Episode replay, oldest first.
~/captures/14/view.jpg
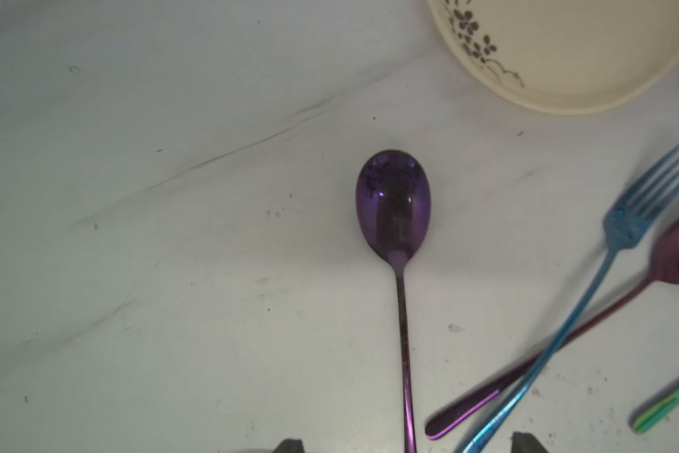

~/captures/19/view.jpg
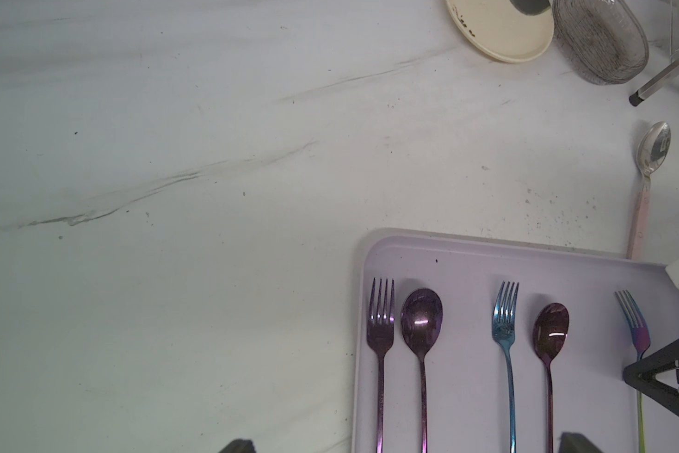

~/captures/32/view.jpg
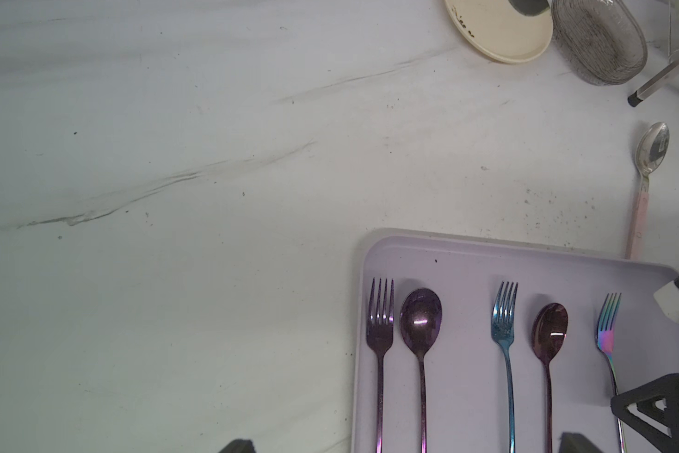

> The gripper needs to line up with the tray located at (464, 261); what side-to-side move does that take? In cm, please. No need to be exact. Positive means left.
-8
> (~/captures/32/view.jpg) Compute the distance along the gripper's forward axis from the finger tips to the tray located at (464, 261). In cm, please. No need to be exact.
22
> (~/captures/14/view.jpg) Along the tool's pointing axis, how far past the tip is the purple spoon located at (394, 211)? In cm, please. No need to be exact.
9
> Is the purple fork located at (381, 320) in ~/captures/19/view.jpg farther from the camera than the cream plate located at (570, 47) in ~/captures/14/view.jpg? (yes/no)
yes
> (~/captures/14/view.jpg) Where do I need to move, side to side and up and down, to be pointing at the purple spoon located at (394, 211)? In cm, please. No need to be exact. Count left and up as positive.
0, 4
